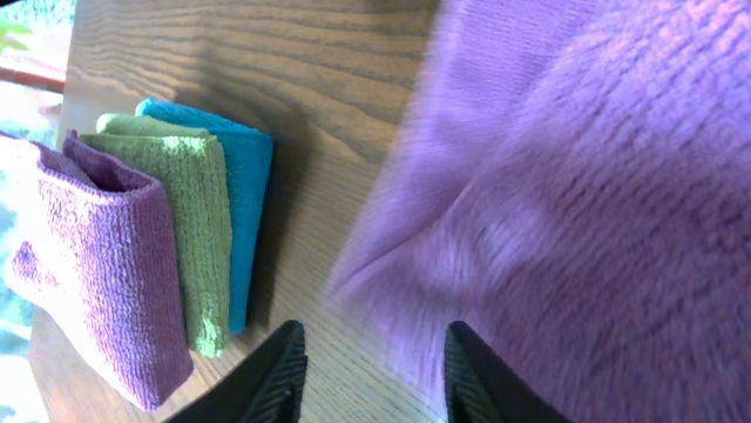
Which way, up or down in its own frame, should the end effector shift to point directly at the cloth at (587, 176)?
up

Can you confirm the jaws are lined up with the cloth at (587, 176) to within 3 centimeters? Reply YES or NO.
NO

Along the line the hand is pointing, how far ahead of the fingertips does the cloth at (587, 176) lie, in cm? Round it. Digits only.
4

